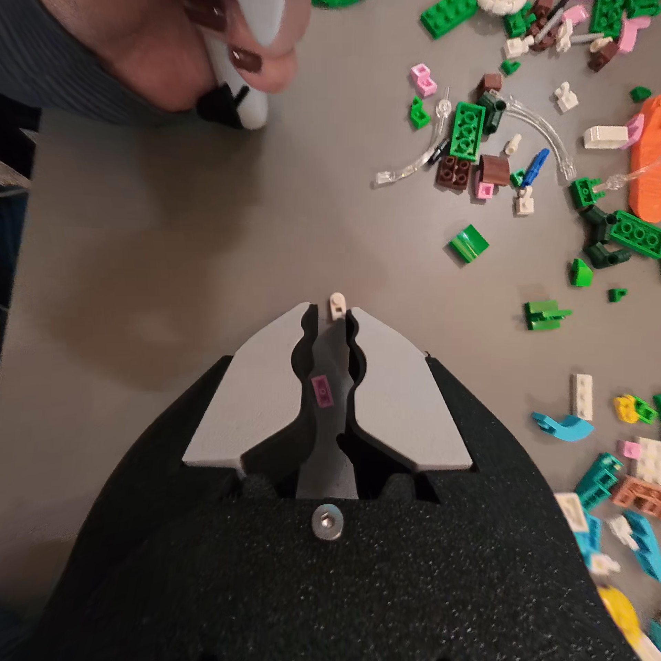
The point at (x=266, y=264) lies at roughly 6 inches from the camera.
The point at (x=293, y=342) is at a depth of 4 inches.
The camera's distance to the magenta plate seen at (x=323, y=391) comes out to 6 inches.
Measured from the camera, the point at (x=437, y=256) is 6 inches away.
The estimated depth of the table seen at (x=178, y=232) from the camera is 6 inches.
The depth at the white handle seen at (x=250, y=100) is 5 inches.
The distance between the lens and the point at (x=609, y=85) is 7 inches.
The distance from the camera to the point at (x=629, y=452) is 6 inches.
